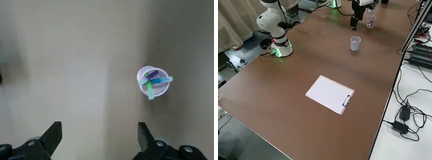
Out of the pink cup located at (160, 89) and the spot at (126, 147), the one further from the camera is the spot at (126, 147).
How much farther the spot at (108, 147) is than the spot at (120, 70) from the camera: 9 centimeters.
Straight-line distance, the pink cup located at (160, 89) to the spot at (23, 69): 54 centimeters.
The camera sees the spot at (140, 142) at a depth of 13 centimeters.
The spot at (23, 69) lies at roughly 53 centimeters from the camera.
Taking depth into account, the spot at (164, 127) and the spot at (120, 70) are 30 centimeters apart.
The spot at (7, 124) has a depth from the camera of 61 centimeters.
